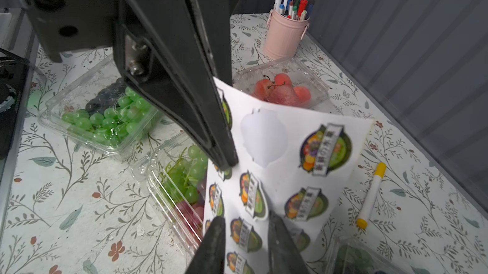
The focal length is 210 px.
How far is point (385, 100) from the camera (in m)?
0.567
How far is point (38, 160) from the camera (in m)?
0.307
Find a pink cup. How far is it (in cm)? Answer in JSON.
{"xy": [287, 31], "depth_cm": 51.5}
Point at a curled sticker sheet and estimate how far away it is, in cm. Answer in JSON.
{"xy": [299, 146], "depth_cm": 7.7}
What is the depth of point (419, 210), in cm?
37.6
